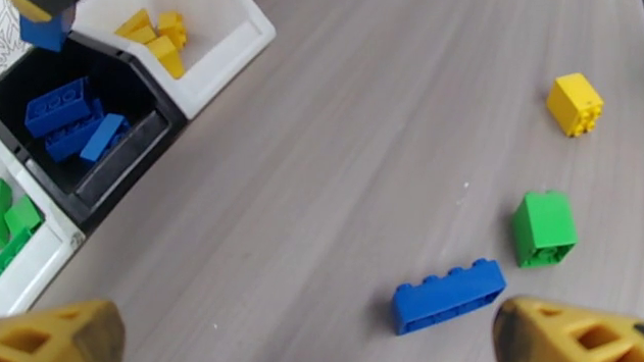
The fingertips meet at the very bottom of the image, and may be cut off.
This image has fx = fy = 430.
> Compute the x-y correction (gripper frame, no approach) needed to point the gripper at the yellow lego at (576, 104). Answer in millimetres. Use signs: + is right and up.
215, -32
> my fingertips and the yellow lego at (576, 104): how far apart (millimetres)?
295
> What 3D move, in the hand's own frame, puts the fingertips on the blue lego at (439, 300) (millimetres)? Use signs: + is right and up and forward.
73, -96, 83
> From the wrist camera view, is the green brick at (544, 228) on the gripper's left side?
Nope.
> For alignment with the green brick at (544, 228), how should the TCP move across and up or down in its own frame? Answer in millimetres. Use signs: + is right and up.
147, -75
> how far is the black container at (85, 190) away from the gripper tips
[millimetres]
236
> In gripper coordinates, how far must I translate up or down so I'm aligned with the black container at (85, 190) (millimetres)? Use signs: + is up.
-81
